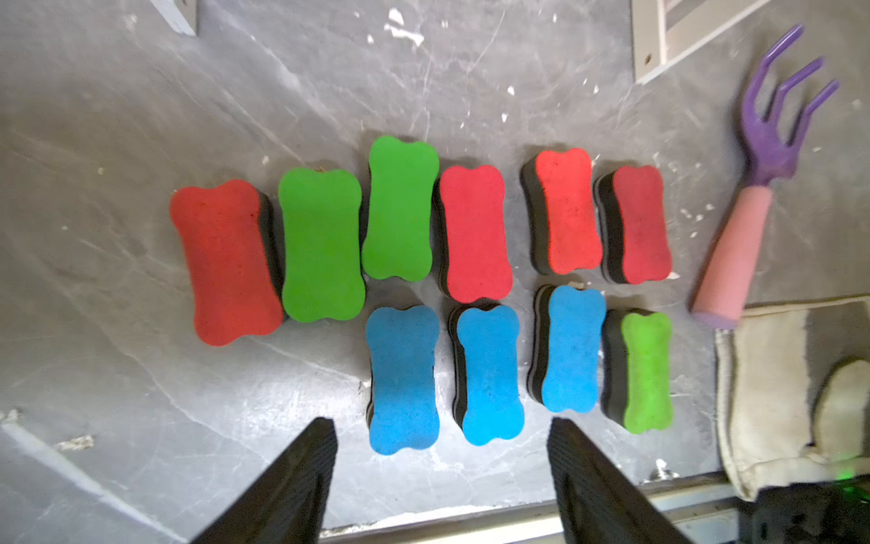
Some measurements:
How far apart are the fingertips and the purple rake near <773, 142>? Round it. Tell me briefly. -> 33 centimetres away.
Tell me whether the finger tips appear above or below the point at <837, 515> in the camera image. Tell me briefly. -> The finger tips appear above the point at <837, 515> in the camera image.
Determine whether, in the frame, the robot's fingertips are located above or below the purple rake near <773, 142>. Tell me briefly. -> In the frame, the robot's fingertips are below the purple rake near <773, 142>.
